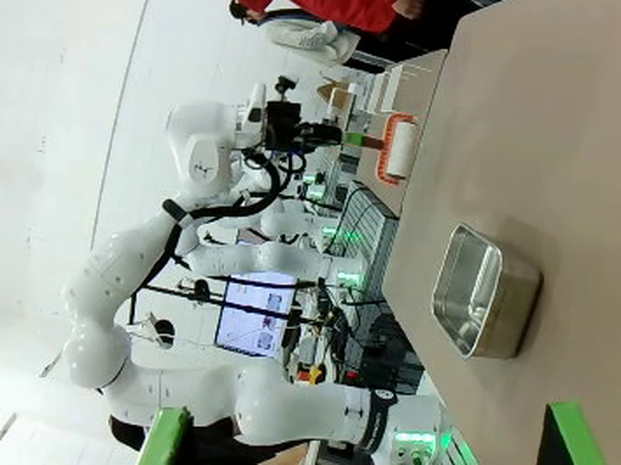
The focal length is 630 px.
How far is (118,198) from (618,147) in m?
4.355

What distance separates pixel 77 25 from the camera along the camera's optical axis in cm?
415.1

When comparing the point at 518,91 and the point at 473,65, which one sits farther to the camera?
the point at 473,65

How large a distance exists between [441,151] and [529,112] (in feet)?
1.152

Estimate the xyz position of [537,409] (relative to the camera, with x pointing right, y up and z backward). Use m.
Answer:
(0.222, -0.175, -0.578)

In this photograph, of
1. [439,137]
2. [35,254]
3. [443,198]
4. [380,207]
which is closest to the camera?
[443,198]

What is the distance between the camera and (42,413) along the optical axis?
3.777 m

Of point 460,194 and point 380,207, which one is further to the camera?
point 380,207

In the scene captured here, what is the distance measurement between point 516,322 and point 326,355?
194.7cm

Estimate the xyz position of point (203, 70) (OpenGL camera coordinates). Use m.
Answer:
(-0.768, 1.141, -4.357)

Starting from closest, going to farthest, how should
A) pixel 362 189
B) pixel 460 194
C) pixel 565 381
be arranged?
pixel 565 381
pixel 460 194
pixel 362 189

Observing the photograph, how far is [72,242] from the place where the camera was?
4.587 metres

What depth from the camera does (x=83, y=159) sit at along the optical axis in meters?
4.433

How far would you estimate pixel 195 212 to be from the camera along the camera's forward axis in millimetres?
1156

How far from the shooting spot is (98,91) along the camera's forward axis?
430.9 centimetres

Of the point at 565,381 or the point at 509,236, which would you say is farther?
the point at 509,236

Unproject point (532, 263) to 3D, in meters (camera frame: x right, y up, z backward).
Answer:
(0.247, -0.033, -0.675)

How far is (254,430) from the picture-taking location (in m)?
1.091

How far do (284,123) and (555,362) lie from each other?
709 mm

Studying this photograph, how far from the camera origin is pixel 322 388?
1155 mm

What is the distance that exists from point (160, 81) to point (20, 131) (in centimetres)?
111.7

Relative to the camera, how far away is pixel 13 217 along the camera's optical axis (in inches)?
176.06

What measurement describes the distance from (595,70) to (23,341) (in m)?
4.697
